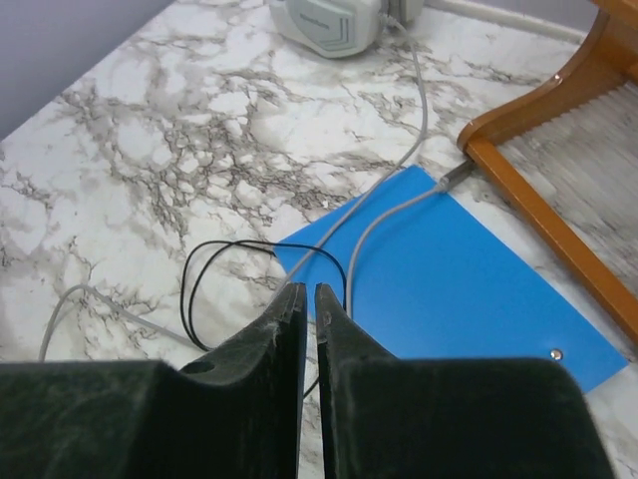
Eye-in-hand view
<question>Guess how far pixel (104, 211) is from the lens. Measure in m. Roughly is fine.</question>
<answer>Approx. 0.43 m</answer>
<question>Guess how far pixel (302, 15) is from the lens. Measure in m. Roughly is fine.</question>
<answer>Approx. 0.43 m</answer>
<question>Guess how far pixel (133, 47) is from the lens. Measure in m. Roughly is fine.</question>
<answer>Approx. 0.59 m</answer>
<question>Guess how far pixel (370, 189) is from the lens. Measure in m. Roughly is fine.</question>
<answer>Approx. 0.36 m</answer>
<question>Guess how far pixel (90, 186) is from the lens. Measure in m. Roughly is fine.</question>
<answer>Approx. 0.46 m</answer>
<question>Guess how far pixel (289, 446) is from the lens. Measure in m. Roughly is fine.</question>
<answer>Approx. 0.09 m</answer>
